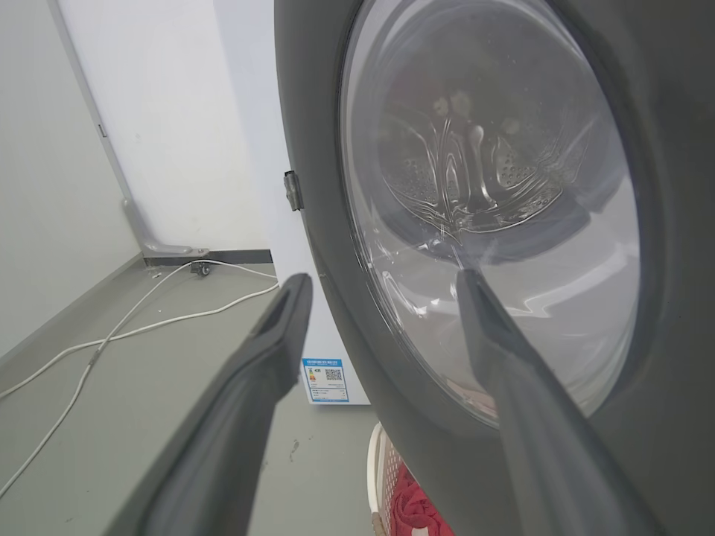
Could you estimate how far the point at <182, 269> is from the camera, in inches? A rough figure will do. I'd say 51 in.
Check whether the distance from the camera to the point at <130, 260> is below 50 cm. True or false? False.
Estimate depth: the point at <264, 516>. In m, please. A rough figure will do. Looks like 0.57 m.
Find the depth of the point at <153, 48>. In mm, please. 965 mm.
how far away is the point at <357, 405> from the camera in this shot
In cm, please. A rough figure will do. That's 72 cm.
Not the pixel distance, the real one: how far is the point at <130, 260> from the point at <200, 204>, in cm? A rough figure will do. My estimate is 29 cm.
